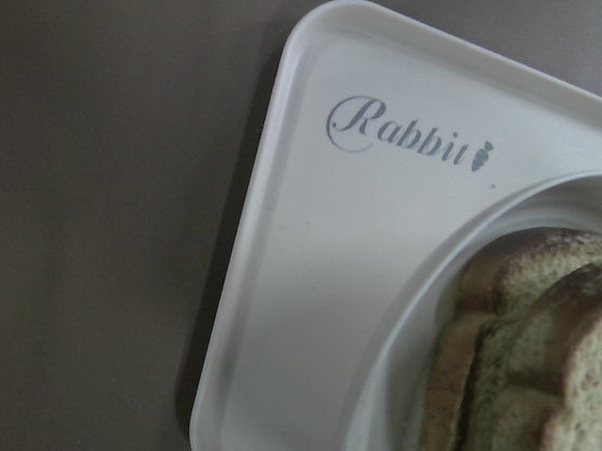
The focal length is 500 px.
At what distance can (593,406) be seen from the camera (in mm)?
127

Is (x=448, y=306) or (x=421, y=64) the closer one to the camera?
(x=448, y=306)

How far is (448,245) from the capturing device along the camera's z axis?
187 millimetres

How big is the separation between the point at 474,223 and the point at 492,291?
0.04 meters

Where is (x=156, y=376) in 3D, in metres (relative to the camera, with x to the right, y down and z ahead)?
(-0.058, 0.061, 0.197)

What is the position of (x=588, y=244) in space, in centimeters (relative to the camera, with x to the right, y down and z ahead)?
(9.1, 0.6, 15.8)

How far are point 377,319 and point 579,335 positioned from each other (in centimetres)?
7.6

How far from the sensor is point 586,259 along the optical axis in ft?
0.51

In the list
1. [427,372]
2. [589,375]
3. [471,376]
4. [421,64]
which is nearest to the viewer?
[589,375]

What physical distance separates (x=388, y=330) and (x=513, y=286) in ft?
0.16

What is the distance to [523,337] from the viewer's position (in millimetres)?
139

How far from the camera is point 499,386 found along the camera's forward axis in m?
0.14

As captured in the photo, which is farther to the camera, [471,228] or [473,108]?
[473,108]

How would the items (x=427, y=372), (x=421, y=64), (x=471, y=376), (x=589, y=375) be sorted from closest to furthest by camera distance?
(x=589, y=375) < (x=471, y=376) < (x=427, y=372) < (x=421, y=64)

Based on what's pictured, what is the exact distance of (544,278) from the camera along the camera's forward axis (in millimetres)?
150

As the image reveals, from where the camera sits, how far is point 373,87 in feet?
0.72

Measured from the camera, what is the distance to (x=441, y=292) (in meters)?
0.18

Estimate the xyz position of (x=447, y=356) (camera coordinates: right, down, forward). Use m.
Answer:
(0.046, 0.041, 0.154)

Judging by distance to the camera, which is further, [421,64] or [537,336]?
[421,64]

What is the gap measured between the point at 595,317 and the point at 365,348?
82mm

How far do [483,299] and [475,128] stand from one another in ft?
0.34

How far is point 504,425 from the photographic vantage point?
13.3 cm

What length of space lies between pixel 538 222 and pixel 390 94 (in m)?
0.08
